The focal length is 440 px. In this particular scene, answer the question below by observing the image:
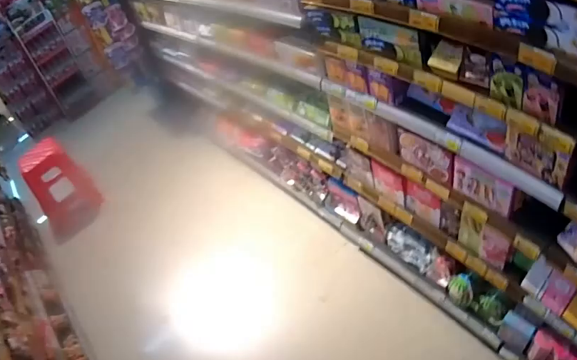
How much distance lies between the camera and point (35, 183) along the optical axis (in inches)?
90.29

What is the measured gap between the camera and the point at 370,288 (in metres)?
1.871

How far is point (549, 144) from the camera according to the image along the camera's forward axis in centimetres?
86.6

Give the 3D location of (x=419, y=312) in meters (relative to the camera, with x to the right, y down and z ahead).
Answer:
(0.549, 0.532, 1.700)

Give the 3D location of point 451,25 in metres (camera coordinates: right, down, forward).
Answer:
(0.373, -0.359, 0.910)

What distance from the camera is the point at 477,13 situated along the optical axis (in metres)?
0.855

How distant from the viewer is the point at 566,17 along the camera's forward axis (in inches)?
26.63

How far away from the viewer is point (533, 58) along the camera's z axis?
780 millimetres

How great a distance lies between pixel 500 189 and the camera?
108.8cm

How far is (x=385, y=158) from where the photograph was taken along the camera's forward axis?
57.34 inches

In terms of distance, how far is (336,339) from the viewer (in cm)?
203.1
